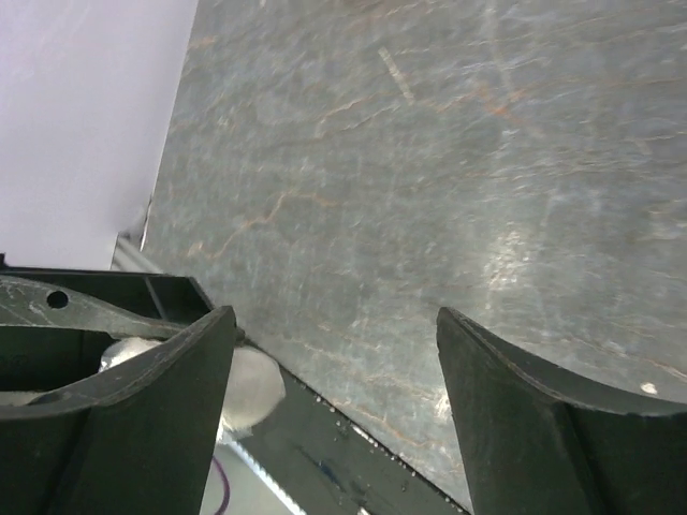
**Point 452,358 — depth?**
The camera is 12.9 cm from point 452,358.

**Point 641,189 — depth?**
The camera is 26.3 cm from point 641,189.

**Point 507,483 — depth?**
The camera is 8.9 cm from point 507,483.

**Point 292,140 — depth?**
The camera is 45.7 cm from point 292,140.

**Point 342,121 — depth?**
The camera is 41.4 cm from point 342,121.

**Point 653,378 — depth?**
The camera is 25.6 cm from point 653,378.

